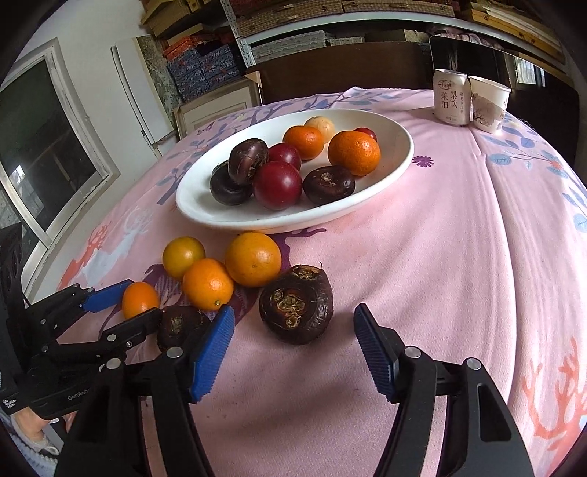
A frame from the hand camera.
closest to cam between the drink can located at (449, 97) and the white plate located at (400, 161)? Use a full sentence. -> Between the drink can located at (449, 97) and the white plate located at (400, 161), the one that comes first in depth is the white plate.
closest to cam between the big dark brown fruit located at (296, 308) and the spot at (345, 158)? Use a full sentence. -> Between the big dark brown fruit located at (296, 308) and the spot at (345, 158), the one that comes first in depth is the big dark brown fruit located at (296, 308).
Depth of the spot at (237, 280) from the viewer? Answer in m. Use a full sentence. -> The spot at (237, 280) is at a depth of 0.138 m.
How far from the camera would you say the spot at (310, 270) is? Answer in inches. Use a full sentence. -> The distance from the camera to the spot at (310, 270) is 5.0 in.
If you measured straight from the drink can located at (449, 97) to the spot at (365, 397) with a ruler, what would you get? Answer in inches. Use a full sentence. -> The drink can located at (449, 97) and the spot at (365, 397) sit about 15.0 in from each other.
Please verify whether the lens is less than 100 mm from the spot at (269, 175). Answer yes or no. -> No.
